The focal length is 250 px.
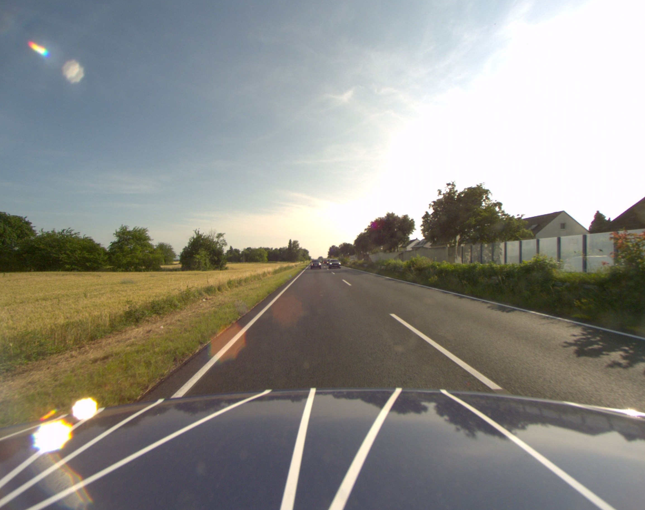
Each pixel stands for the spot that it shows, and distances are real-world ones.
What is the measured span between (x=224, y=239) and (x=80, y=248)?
27034 millimetres

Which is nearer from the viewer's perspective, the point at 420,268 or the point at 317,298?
the point at 317,298

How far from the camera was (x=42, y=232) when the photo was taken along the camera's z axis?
41.4m

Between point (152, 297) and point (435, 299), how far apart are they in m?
13.6

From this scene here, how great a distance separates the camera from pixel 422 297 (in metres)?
10.4

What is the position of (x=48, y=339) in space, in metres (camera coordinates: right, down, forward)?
(-7.49, 2.32, 6.59)

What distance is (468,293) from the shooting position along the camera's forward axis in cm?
1039

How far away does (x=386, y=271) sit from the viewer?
81.7ft

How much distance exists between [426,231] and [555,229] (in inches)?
903

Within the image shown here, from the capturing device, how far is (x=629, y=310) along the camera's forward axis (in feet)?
18.9

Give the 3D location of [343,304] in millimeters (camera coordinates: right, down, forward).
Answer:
(771, 1807, 9287)

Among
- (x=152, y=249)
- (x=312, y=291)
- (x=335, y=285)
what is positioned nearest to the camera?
(x=312, y=291)

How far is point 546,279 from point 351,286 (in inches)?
344

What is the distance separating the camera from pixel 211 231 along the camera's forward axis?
60.4 meters

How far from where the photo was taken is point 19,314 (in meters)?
9.08

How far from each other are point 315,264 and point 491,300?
110 feet

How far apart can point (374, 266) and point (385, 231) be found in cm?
5154

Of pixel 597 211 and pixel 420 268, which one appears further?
pixel 597 211

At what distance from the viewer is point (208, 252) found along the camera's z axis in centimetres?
4893

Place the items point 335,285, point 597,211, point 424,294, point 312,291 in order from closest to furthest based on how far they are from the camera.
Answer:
point 424,294, point 312,291, point 335,285, point 597,211

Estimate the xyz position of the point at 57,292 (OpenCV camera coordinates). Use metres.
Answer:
(-17.89, 2.52, 16.37)

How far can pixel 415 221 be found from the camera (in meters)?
77.4

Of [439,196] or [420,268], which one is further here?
[439,196]
